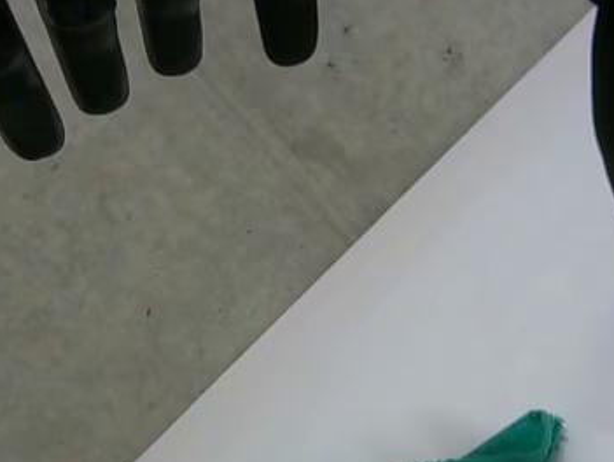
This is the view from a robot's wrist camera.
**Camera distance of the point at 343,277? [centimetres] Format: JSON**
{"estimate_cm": 67.0}

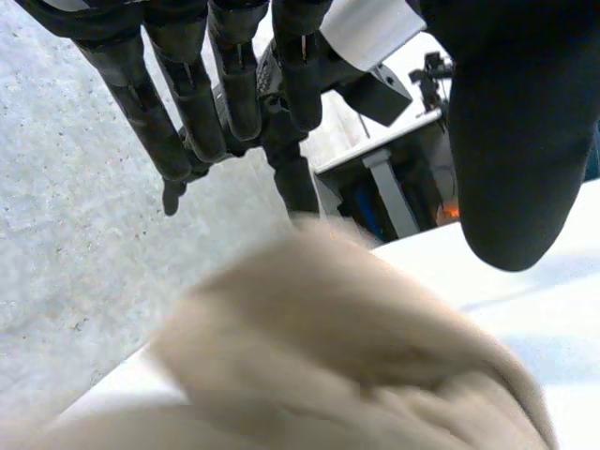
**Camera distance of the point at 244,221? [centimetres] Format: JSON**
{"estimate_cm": 116.4}

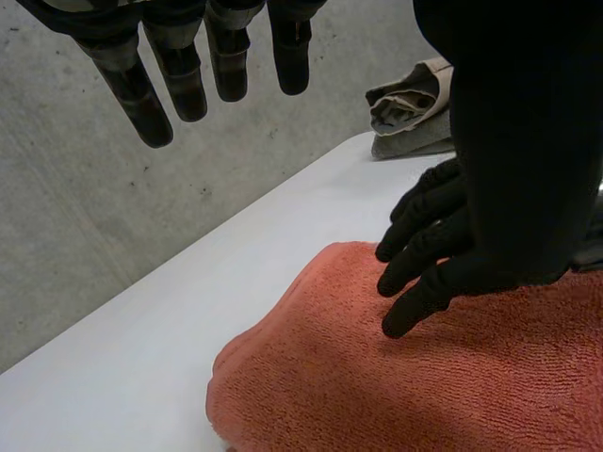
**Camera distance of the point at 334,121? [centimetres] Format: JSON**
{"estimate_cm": 93.6}

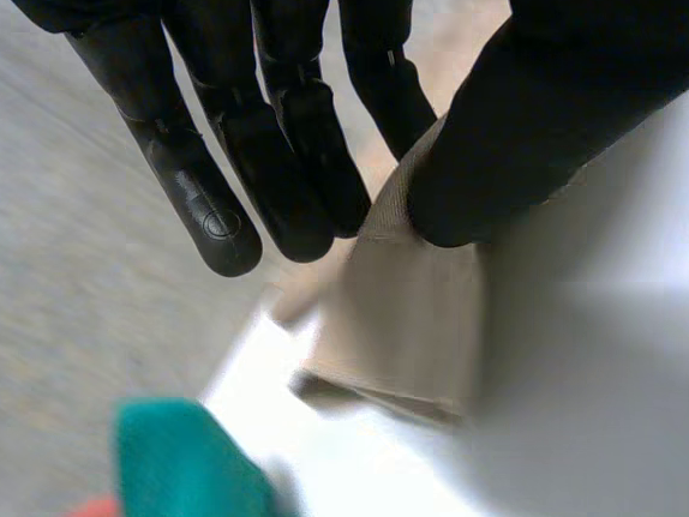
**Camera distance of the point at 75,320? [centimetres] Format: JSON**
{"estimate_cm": 56.9}

